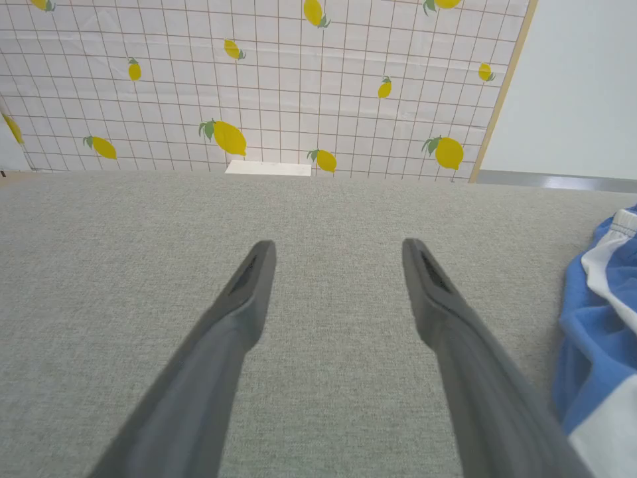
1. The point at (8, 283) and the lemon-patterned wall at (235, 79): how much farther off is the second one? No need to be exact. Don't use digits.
twenty inches
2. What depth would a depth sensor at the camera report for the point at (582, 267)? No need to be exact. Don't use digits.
nine inches
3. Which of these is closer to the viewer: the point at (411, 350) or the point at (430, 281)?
the point at (430, 281)
